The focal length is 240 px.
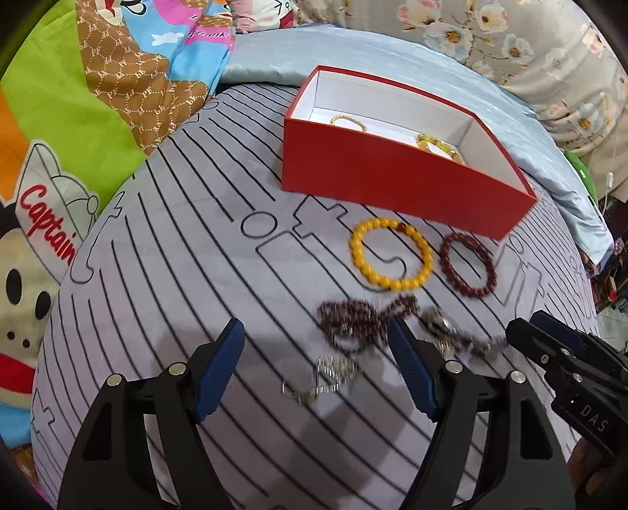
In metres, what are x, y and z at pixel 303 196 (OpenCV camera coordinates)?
(-0.008, -0.047, 0.191)

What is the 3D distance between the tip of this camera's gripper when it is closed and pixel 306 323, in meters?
0.01

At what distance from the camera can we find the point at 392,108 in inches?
10.59

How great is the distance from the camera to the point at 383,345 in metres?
0.14

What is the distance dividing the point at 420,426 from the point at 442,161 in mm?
175

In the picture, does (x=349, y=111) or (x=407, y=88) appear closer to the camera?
(x=407, y=88)

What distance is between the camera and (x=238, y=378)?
0.12m

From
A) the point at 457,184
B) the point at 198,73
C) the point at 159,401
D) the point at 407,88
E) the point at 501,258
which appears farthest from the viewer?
the point at 198,73

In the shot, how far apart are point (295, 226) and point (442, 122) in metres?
0.27

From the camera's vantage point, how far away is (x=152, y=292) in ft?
0.44

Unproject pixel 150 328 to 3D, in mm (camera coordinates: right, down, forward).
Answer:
(-102, 46, 121)

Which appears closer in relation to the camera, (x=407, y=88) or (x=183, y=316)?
(x=183, y=316)

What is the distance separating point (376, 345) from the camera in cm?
13.7

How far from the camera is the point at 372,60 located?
0.40m

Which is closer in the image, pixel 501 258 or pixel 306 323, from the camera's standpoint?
pixel 306 323

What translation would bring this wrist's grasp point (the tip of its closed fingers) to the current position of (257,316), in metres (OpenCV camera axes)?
(-0.033, 0.002, 0.006)

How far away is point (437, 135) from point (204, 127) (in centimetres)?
31.2

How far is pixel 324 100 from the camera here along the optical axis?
27.6cm

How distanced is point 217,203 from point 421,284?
164 millimetres

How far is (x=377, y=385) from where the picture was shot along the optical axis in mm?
124

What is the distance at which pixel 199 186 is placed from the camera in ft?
0.60

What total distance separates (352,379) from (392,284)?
0.07 meters

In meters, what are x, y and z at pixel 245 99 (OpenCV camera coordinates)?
(-0.097, -0.221, 0.283)

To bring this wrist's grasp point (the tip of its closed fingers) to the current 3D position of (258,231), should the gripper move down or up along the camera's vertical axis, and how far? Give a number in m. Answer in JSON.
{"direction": "up", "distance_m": 0.051}

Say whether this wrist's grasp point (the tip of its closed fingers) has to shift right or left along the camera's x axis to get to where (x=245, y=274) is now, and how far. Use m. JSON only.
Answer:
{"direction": "left", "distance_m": 0.043}

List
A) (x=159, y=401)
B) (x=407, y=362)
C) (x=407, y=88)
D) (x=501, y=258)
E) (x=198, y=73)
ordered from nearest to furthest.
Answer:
(x=159, y=401)
(x=407, y=362)
(x=501, y=258)
(x=407, y=88)
(x=198, y=73)

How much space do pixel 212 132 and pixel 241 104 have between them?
8.1cm
